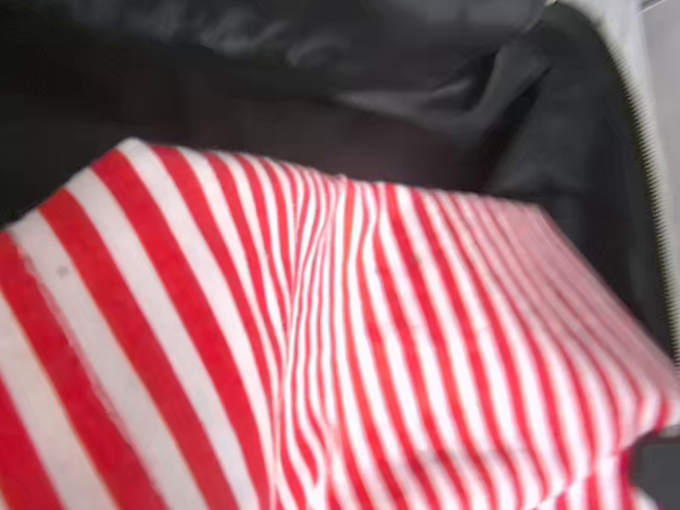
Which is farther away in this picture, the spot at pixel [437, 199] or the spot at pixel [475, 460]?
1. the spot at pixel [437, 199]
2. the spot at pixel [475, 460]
1. the spot at pixel [437, 199]
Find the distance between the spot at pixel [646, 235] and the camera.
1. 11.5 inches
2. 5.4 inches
1. 11.5 inches
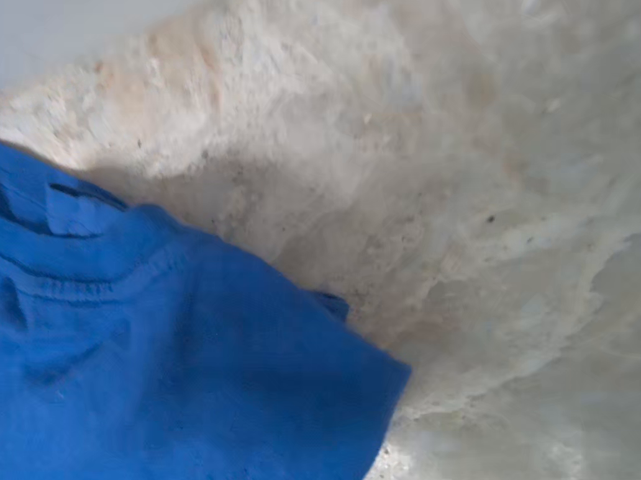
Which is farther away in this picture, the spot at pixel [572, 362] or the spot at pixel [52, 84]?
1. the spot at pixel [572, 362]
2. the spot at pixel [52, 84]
2. the spot at pixel [52, 84]
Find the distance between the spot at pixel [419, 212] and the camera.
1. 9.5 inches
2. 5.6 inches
2. 5.6 inches
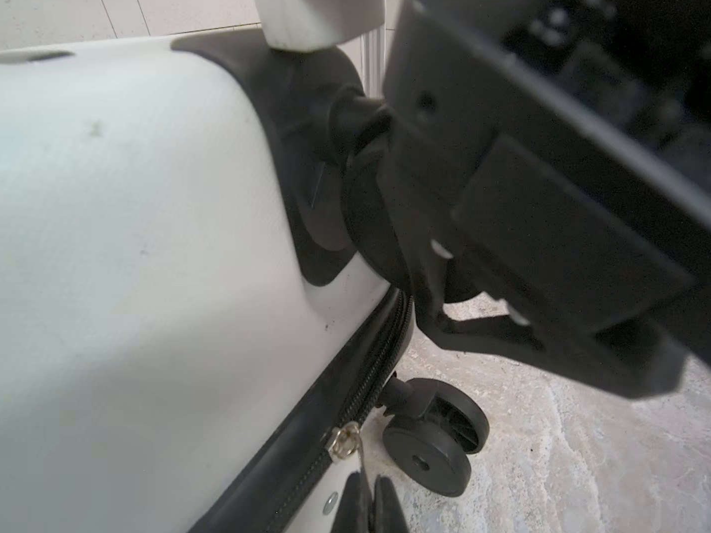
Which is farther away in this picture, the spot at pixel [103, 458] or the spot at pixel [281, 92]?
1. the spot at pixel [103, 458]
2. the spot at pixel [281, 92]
2. the spot at pixel [281, 92]
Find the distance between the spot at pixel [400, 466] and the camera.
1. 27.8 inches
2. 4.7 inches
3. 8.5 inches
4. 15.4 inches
3. 8.5 inches
